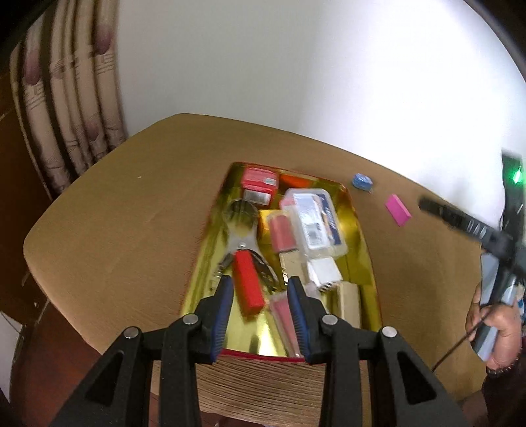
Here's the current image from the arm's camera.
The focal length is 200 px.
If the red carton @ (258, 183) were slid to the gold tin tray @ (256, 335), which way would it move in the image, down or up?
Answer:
down
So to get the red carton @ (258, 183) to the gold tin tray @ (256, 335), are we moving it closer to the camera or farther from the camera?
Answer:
closer
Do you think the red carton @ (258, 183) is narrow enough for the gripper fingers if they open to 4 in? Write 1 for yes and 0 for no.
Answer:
1
